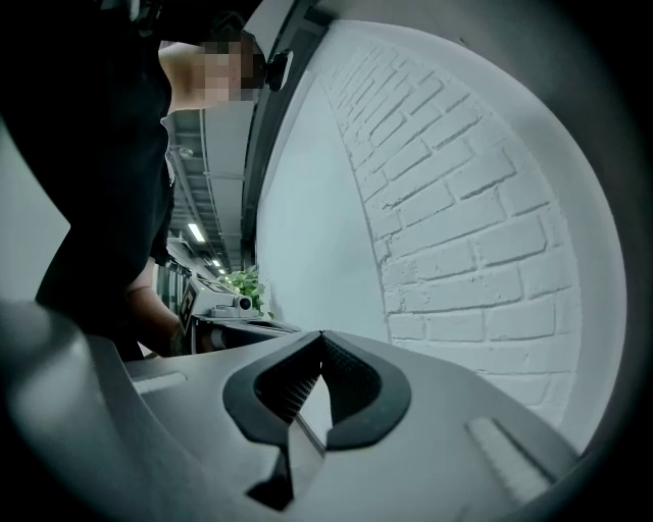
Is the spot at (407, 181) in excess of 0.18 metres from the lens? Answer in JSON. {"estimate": true}
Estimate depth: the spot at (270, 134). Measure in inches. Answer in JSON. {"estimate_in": 55.6}
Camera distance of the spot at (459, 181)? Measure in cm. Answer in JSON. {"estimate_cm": 21.0}
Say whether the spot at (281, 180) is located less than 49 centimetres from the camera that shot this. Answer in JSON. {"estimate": false}
